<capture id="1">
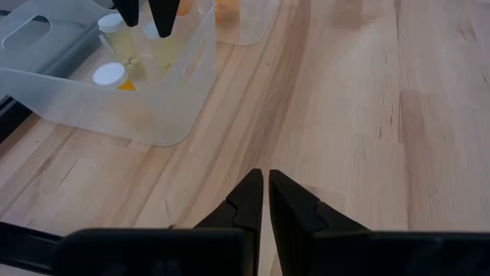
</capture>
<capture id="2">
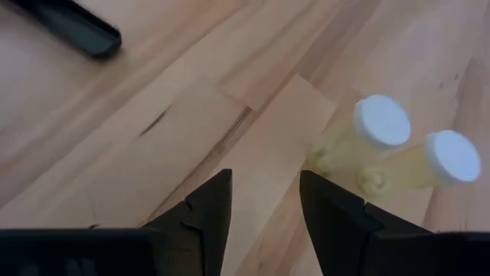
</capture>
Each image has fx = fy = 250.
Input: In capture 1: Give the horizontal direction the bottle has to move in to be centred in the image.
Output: Right.
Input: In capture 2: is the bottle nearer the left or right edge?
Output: Right.
